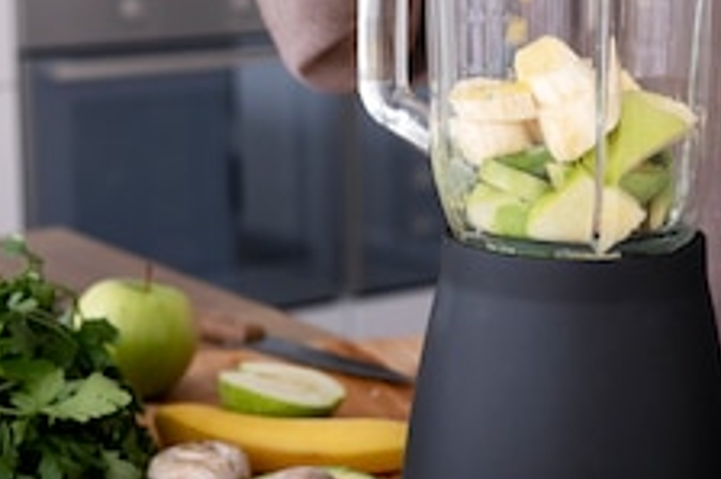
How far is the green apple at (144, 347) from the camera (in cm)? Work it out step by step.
Edge pixels: (141, 280), (142, 401)
Actual size: about 7.7 cm
Apparent size = sqrt((142 - 141)^2 + (401 - 280)^2) = 121 px
Focal length: about 1910 px
Distance from the camera = focal length * actual size / apparent size = 1910 * 7.7 / 121 = 121.5 cm
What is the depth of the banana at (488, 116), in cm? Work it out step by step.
Edge pixels: (448, 123), (537, 123)
Actual size: about 3.9 cm
Apparent size = 537 - 448 = 89 px
Distance from the camera = focal length * actual size / apparent size = 1910 * 3.9 / 89 = 83.7 cm
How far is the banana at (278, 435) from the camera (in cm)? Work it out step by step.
Edge pixels: (155, 429), (405, 450)
Actual size: about 14.2 cm
Apparent size = sqrt((405 - 155)^2 + (450 - 429)^2) = 251 px
Distance from the camera = focal length * actual size / apparent size = 1910 * 14.2 / 251 = 108.1 cm
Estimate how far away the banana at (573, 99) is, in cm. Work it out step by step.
Edge pixels: (561, 40), (561, 162)
Actual size: about 5.3 cm
Apparent size = 162 - 40 = 122 px
Distance from the camera = focal length * actual size / apparent size = 1910 * 5.3 / 122 = 83.0 cm
